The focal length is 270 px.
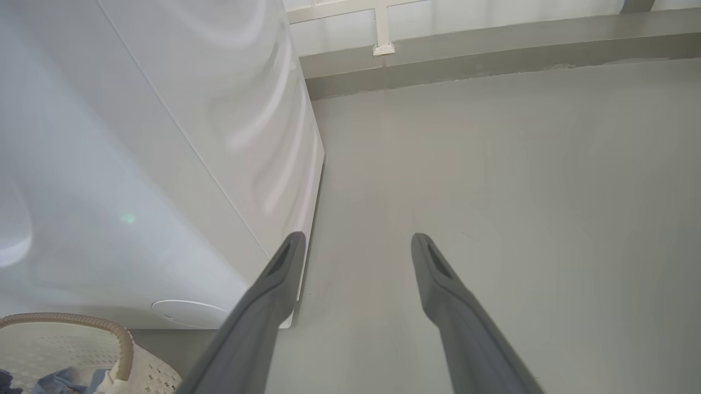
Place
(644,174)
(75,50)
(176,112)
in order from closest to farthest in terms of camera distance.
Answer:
(75,50)
(176,112)
(644,174)

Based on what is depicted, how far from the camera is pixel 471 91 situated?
820 mm

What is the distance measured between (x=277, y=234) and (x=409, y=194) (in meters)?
0.313

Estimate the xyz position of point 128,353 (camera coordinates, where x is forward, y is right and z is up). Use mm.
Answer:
(279, -236, -146)

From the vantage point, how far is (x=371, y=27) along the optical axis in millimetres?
945

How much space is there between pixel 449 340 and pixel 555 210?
0.539 meters

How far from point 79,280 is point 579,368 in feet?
1.989

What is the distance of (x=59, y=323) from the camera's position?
33.0 centimetres

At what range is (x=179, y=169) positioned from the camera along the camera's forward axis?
0.665 ft

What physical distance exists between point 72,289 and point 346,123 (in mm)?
703

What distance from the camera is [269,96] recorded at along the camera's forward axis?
14.90 inches

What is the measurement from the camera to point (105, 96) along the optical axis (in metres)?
0.149

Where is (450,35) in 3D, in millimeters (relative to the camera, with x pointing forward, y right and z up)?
(981, 375, 679)

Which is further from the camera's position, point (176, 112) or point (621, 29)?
point (621, 29)

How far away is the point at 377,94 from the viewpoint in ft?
2.977

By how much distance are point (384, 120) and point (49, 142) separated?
2.412 feet

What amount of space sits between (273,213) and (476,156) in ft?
1.608

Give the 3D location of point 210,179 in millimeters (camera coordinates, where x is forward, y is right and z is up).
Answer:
(236, -123, 34)

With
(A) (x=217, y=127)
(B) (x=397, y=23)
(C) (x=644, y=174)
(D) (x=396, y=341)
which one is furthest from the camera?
(B) (x=397, y=23)

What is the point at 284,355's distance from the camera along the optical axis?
394mm

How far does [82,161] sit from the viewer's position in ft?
0.545

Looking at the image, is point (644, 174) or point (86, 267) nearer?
point (86, 267)
